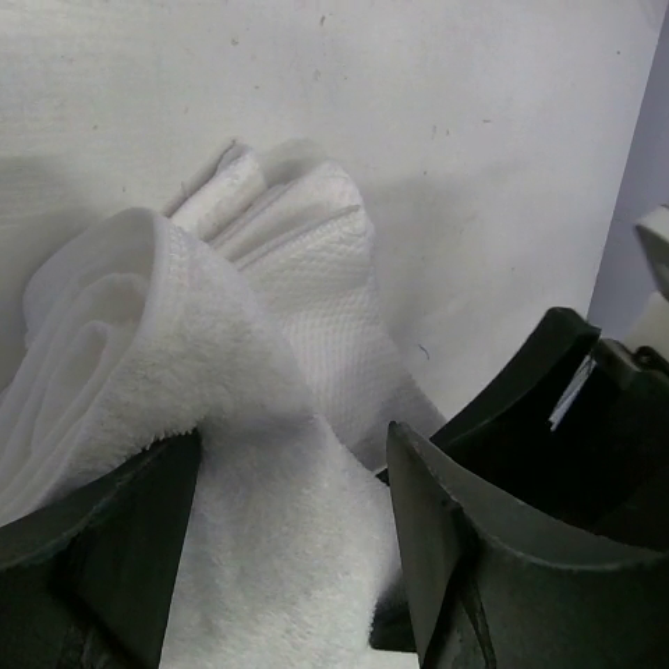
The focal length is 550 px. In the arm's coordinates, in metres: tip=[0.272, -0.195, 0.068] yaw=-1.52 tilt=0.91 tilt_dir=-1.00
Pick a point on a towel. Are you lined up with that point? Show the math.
Towel: at (165, 333)
Where the gripper would land if lowered straight down: (288, 427)
Gap right in the picture ≈ -0.032 m
Gap up in the picture ≈ 0.039 m
Picture right, in the arm's axes = (cos(yaw), sin(yaw)) = (cos(-1.52), sin(-1.52)) = (0.051, -0.999)
Picture up, in the arm's axes = (-sin(yaw), cos(yaw)) = (0.999, 0.051)
Move = gap right × picture right + gap up × picture up = -0.032 × (0.051, -0.999) + 0.039 × (0.999, 0.051) = (0.037, 0.034) m
Target = tip + move = (0.272, -0.195) + (0.037, 0.034) = (0.309, -0.161) m
Length of the move = √(0.037² + 0.034²) = 0.050 m
Lined up (within 0.02 m)? 0.050 ≥ 0.02, so no
